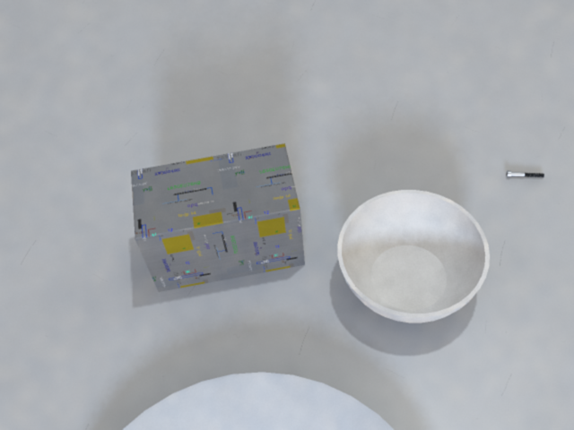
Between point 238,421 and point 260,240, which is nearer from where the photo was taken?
point 238,421

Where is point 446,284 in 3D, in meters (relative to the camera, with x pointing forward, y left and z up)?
(0.548, -0.123, -0.054)

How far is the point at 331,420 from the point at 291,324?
0.09 m

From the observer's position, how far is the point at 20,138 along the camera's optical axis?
671mm

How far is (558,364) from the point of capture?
0.51 meters

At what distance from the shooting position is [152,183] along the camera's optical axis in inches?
20.81

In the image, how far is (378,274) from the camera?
55.8 centimetres

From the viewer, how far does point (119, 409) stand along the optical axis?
51.3 centimetres

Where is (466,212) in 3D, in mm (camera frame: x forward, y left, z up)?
(537, -136, 2)

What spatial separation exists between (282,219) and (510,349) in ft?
0.63

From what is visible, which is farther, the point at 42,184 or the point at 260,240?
the point at 42,184

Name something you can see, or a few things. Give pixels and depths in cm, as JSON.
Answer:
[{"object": "bowl", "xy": [413, 255], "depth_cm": 56.6}]

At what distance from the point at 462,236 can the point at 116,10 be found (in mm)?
458

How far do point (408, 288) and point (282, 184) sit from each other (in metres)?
0.13

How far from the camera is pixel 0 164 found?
2.147 ft

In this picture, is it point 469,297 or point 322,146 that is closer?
point 469,297

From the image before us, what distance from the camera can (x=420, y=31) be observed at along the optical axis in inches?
28.33

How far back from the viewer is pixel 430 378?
51.1 cm
